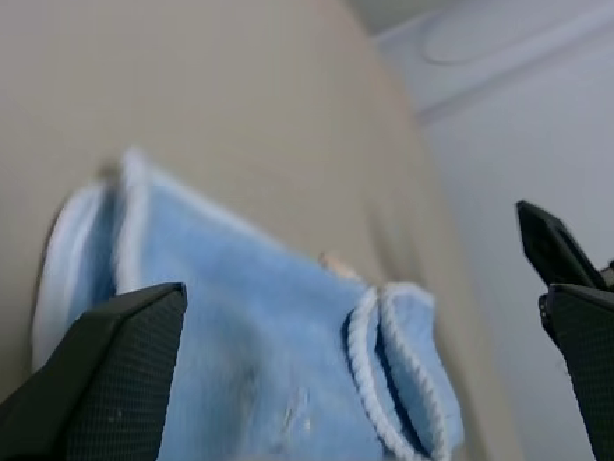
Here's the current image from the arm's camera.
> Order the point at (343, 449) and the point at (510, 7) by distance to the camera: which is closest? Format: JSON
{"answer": "point at (343, 449)"}
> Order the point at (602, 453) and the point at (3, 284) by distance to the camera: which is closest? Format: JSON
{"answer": "point at (602, 453)"}
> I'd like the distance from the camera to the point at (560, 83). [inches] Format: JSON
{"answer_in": 33.3}
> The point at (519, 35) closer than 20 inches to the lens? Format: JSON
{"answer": false}
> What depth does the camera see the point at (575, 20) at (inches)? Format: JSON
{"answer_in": 33.7}
